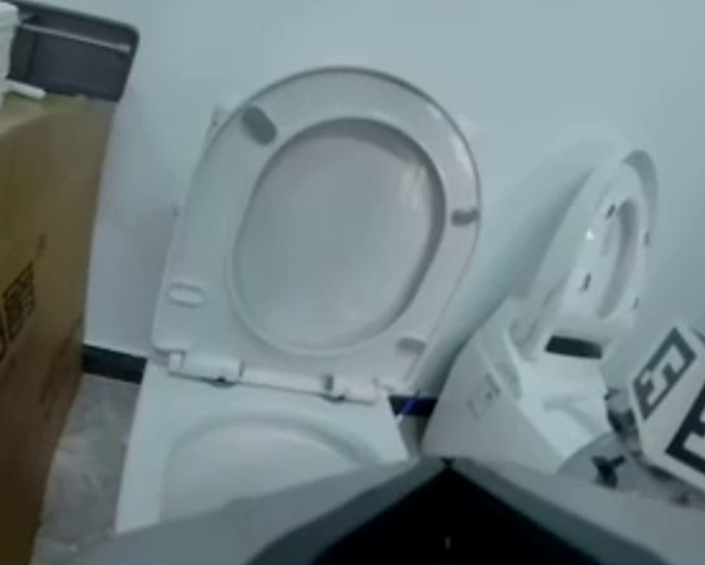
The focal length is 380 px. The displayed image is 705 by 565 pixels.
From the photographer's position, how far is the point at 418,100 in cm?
40.7

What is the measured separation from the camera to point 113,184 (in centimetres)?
66.5

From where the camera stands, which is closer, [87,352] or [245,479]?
[245,479]

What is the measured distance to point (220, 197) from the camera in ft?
1.316

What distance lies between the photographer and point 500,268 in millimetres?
944

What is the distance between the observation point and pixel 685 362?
0.519 ft

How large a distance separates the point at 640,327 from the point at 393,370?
1325 millimetres

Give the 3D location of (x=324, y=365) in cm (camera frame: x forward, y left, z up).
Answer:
(54.2, 4.1, -11.7)

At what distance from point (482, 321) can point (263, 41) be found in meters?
0.856

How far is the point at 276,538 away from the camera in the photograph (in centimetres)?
7.0

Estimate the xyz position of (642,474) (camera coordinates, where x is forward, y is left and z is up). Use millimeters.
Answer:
(177, -172, -122)

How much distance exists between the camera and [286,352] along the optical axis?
502mm

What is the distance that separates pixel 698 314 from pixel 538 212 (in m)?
1.364

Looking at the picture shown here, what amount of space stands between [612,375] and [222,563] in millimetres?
1840

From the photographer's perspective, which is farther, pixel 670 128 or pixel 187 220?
pixel 670 128

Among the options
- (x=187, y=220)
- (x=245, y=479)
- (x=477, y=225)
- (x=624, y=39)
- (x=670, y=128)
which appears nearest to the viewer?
(x=187, y=220)

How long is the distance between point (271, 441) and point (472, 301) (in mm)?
641

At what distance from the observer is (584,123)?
76.8 cm

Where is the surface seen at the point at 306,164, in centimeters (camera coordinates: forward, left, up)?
(42.1, 5.3, 13.1)

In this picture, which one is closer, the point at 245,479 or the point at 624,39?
the point at 245,479

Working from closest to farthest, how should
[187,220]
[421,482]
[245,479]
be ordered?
[421,482] → [187,220] → [245,479]

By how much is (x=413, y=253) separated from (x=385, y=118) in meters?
0.176

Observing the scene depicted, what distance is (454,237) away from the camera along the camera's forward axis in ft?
1.603
